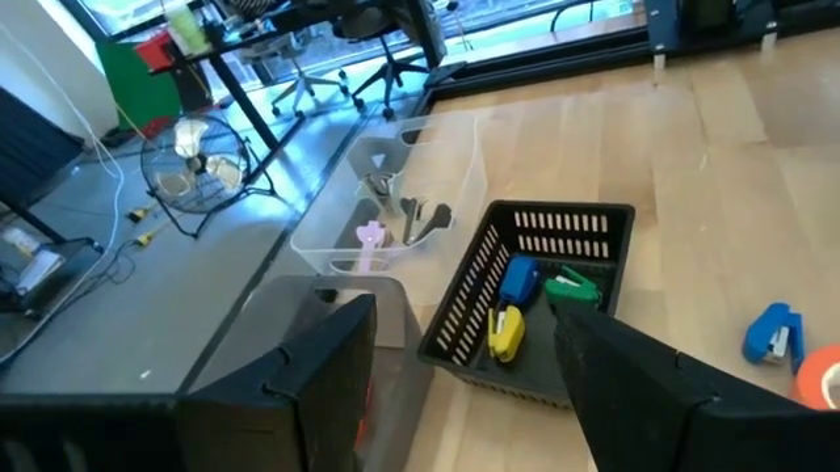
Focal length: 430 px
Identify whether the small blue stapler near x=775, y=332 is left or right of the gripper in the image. right
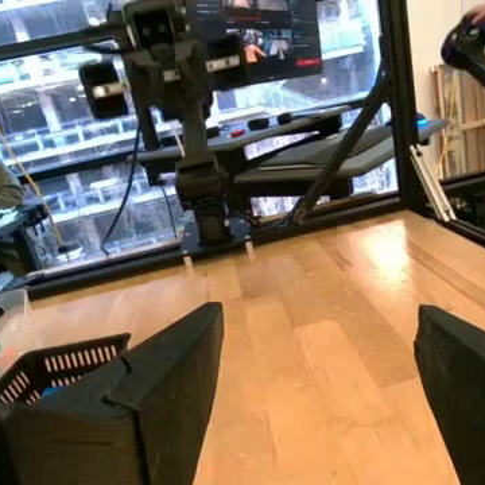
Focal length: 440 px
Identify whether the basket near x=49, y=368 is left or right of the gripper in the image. left
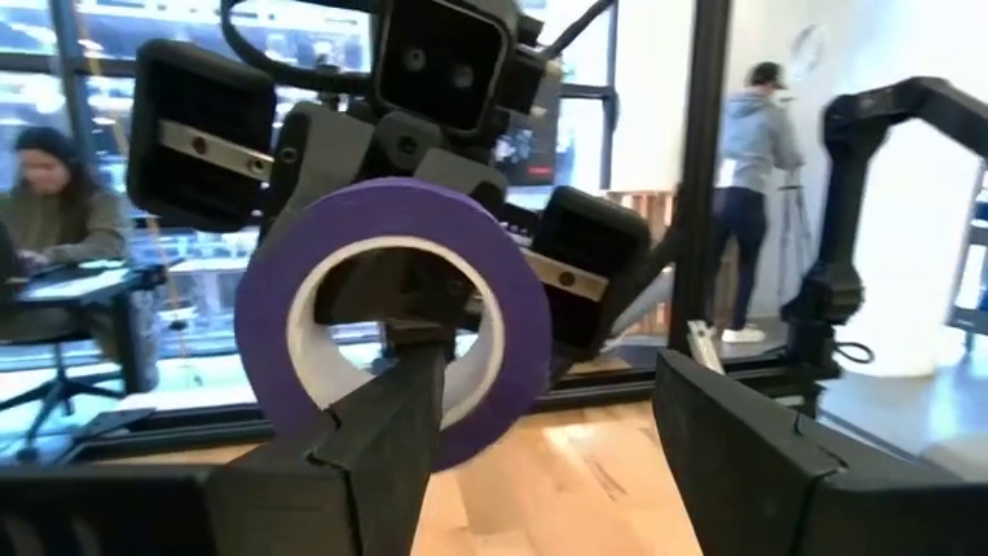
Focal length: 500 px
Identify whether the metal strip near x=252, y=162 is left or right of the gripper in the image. left
